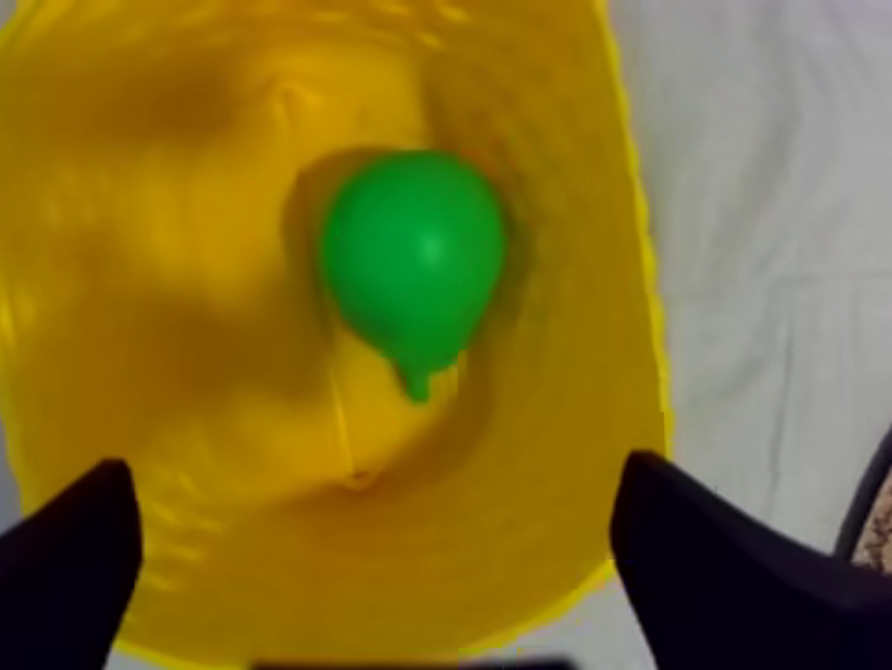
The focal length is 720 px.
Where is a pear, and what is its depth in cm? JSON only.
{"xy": [414, 249], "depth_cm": 23.2}
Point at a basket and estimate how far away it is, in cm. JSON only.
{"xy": [83, 277], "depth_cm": 23.3}
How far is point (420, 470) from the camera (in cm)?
28.9
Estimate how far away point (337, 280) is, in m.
0.247
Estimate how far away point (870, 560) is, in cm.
30.2
